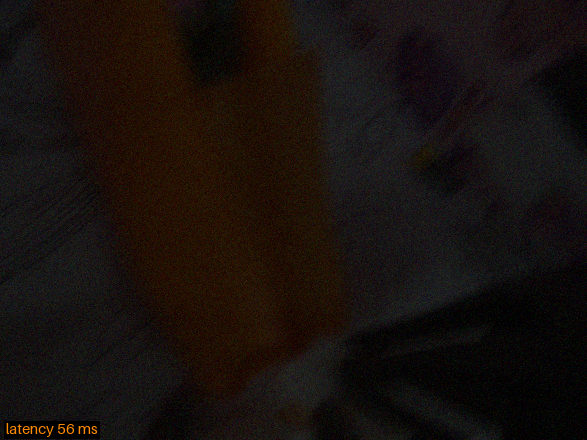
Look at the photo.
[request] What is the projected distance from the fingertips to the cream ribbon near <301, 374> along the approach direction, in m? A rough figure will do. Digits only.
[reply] 0.04
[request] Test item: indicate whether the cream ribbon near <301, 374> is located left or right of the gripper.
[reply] right
